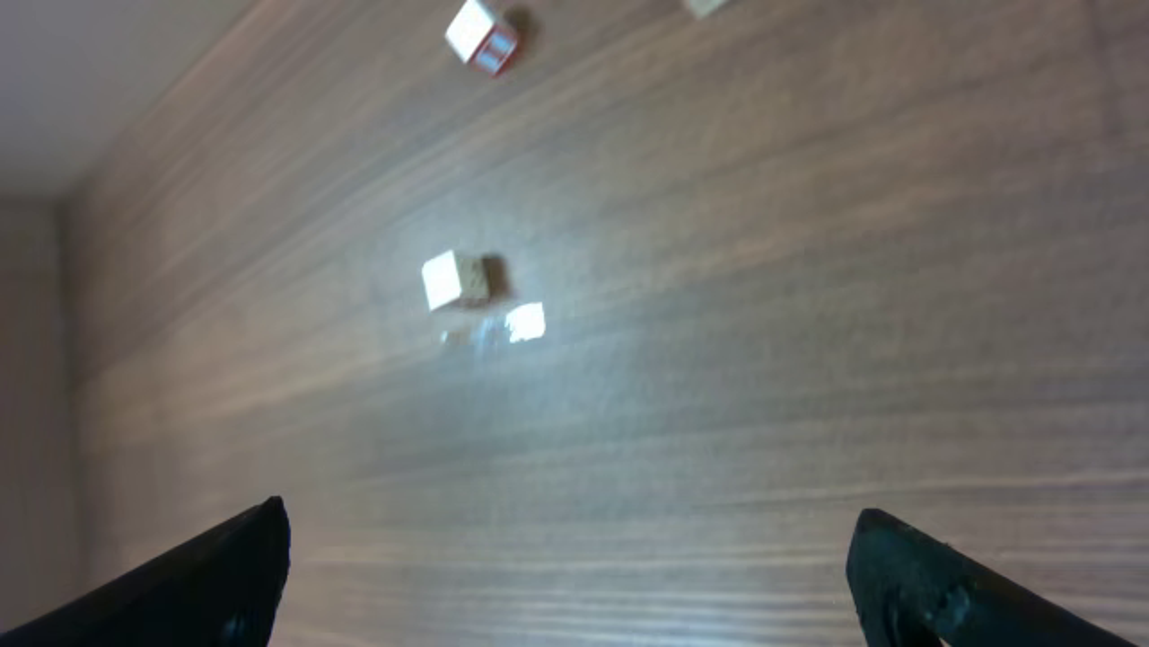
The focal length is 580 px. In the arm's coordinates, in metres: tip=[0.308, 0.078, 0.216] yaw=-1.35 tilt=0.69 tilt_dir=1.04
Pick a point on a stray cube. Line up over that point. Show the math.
Stray cube: at (456, 286)
Spot straight below the gripper: (806, 401)
Offset right in the image ≈ -0.206 m
Offset up in the image ≈ 0.064 m
Image right, in the arm's axes = (cos(yaw), sin(yaw)) = (cos(-1.35), sin(-1.35)) = (0.219, -0.976)
Image up, in the arm's axes = (-sin(yaw), cos(yaw)) = (0.976, 0.219)
Move = offset right × image right + offset up × image up = -0.206 × (0.219, -0.976) + 0.064 × (0.976, 0.219) = (0.017, 0.215) m
New position = tip + move = (0.308, 0.078) + (0.017, 0.215) = (0.325, 0.293) m
Length of the move = √(0.017² + 0.215²) = 0.216 m
Already lined up (within 0.02 m)? 0.216 ≥ 0.02, so no
